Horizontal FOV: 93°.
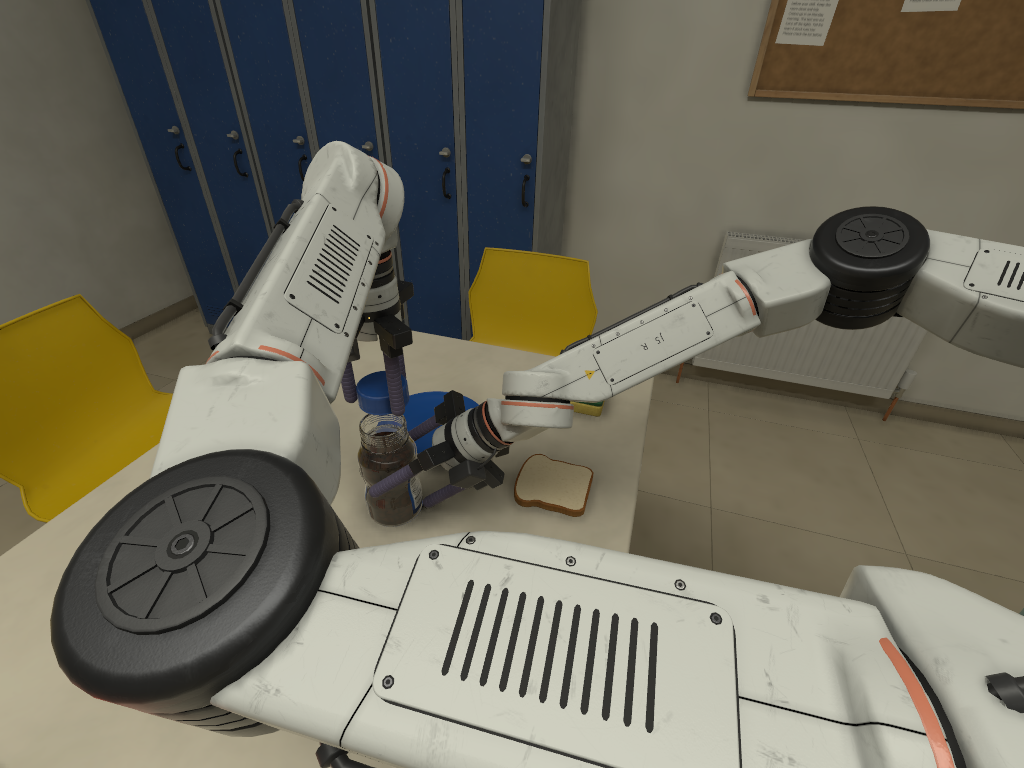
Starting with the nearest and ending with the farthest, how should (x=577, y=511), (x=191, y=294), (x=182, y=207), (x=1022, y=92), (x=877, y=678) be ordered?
(x=877, y=678), (x=577, y=511), (x=1022, y=92), (x=182, y=207), (x=191, y=294)

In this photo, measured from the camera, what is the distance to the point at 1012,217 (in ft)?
5.620

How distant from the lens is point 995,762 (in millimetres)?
138

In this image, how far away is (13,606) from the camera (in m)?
0.593

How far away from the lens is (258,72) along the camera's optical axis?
1800mm

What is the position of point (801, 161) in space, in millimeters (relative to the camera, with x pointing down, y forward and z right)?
(-824, 1813, 1073)

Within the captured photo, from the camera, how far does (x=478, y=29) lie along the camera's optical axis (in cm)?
151.4

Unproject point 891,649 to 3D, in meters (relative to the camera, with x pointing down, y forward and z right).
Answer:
(0.090, 0.165, 0.128)

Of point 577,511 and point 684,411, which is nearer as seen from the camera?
point 577,511

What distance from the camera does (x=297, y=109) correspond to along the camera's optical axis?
1.829m

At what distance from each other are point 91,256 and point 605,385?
2.833 metres

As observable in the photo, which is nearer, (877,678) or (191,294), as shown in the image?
(877,678)

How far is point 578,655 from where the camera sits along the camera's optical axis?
0.173 m

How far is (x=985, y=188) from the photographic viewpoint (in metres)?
1.694

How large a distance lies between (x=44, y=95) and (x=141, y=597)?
2.913 meters

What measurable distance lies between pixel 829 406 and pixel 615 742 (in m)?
2.528

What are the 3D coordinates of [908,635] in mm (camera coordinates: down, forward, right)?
(88, 171, 139)

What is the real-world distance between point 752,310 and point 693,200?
5.462ft

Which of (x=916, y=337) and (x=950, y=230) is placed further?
(x=916, y=337)

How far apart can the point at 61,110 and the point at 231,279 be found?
36.57 inches

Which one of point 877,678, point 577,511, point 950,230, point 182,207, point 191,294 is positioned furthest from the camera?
point 191,294

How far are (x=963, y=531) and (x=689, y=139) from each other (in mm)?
1688

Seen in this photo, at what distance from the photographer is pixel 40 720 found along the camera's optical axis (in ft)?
1.621
